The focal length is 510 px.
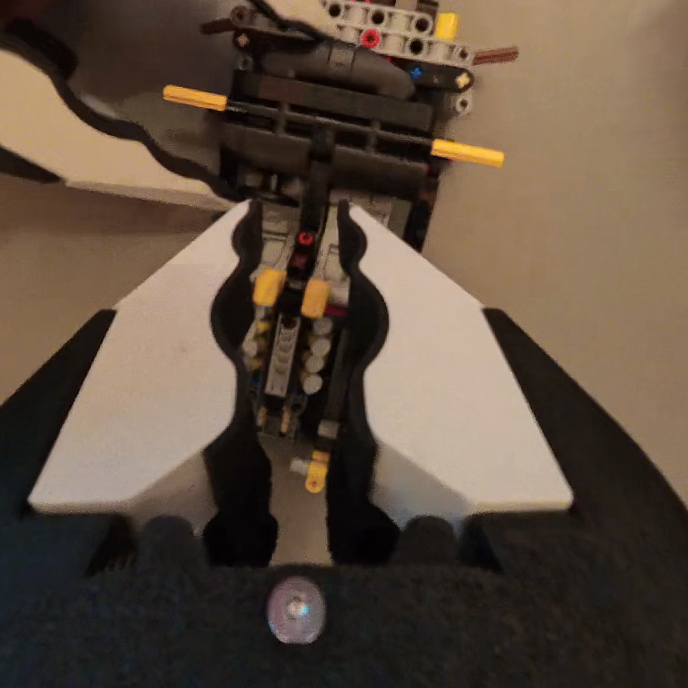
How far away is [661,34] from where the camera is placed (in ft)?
0.604

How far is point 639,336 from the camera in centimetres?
23.2

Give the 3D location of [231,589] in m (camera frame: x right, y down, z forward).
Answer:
(-0.012, 0.024, 0.055)

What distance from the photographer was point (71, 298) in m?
0.232

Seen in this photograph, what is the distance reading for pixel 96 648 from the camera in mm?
51

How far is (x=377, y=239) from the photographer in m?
0.114

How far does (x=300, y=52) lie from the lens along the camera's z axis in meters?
0.158

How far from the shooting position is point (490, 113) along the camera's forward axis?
0.197 metres

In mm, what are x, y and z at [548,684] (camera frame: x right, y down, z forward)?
(18, 29, 52)

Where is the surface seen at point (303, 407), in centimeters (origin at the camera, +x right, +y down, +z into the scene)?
(-1.8, 2.4, 22.1)

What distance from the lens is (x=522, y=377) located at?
0.084 m

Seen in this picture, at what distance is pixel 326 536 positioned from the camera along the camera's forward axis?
0.278 metres
